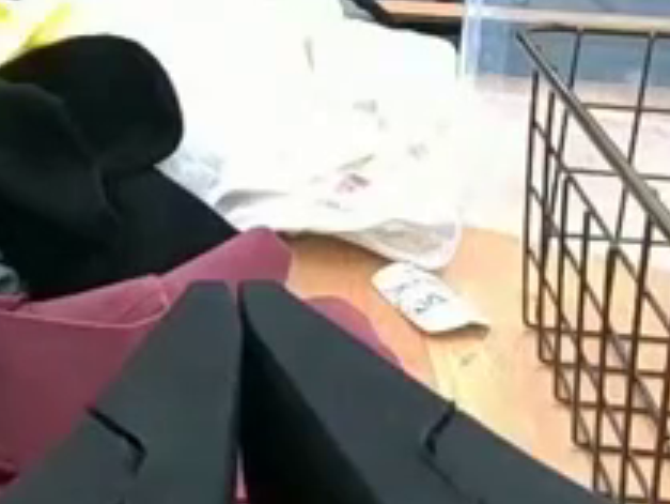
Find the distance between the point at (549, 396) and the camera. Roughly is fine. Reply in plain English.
About 430 millimeters from the camera.
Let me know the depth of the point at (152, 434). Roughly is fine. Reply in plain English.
Its depth is about 70 millimeters.
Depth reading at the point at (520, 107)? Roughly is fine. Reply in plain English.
I'd say 534 millimeters.
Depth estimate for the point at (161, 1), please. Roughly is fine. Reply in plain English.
The point at (161, 1) sits about 536 millimeters away.
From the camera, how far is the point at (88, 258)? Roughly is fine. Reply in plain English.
Somewhere near 364 millimeters.
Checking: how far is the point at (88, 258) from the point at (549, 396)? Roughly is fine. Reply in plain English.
About 187 millimeters apart.
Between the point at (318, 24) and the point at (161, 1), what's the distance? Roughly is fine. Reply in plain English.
87 millimeters or so.
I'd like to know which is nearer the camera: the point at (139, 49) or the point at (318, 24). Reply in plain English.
The point at (139, 49), by the look of it.
